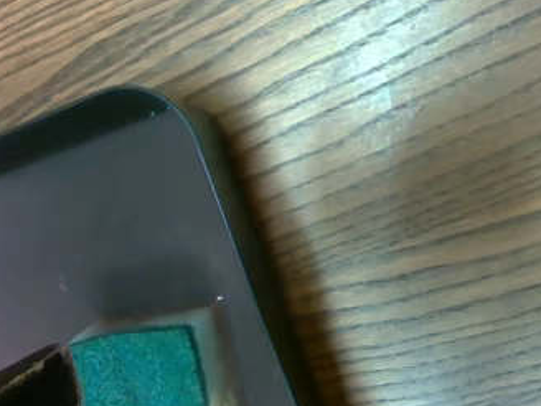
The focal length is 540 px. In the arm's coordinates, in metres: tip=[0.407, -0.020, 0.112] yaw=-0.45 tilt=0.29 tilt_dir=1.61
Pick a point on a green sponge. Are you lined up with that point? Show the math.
Green sponge: pixel (141, 373)
Spot straight below the gripper: (374, 217)
Offset right in the picture ≈ -0.087 m
Offset up in the picture ≈ -0.059 m
Picture right, in the arm's axes = (cos(yaw), sin(yaw)) = (cos(-0.45), sin(-0.45)) = (0.900, -0.435)
Picture up, in the arm's axes = (-sin(yaw), cos(yaw)) = (0.435, 0.900)
Move = offset right × picture right + offset up × picture up = -0.087 × (0.900, -0.435) + (-0.059) × (0.435, 0.900) = (-0.104, -0.015) m
New position = tip + move = (0.407, -0.020) + (-0.104, -0.015) = (0.303, -0.035) m
Length of the move = √((-0.104)² + (-0.015)²) = 0.105 m
Lined up (within 0.02 m)? 0.105 ≥ 0.02, so no
